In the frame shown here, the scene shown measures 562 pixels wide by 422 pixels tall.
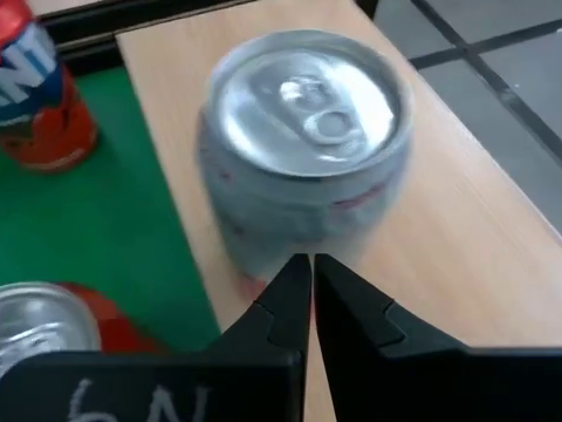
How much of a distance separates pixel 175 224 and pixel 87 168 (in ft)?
0.278

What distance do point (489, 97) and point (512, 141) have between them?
0.700 ft

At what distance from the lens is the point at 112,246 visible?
0.253 metres

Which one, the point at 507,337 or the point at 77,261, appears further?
the point at 77,261

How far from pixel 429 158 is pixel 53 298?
21.5 centimetres

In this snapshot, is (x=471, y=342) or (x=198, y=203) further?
(x=198, y=203)

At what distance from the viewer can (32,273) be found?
24.3cm

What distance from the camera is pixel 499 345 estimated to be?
0.188 meters

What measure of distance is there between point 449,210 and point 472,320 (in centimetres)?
6.4

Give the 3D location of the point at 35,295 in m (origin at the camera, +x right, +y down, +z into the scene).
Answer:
(-0.078, 0.027, 0.120)

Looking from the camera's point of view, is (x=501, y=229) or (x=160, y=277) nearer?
(x=501, y=229)

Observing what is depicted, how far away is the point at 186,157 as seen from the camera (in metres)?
0.239

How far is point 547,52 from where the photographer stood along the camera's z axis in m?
1.577

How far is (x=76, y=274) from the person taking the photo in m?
0.244

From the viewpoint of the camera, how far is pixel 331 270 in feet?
0.304

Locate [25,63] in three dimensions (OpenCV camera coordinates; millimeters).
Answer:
(-142, -82, 209)

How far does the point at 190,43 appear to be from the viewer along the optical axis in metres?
0.289

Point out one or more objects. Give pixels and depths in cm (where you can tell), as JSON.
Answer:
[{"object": "pale wood shelf", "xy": [472, 258], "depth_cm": 21.0}, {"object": "silver can", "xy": [308, 130]}]
